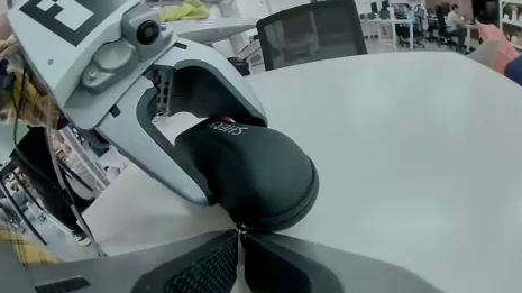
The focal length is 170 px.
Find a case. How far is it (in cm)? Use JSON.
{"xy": [254, 168], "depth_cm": 10.9}
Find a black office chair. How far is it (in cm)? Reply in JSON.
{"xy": [309, 34], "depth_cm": 67.9}
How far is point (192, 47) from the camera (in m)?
0.135
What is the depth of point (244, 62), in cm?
115.6
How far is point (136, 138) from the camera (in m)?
0.109
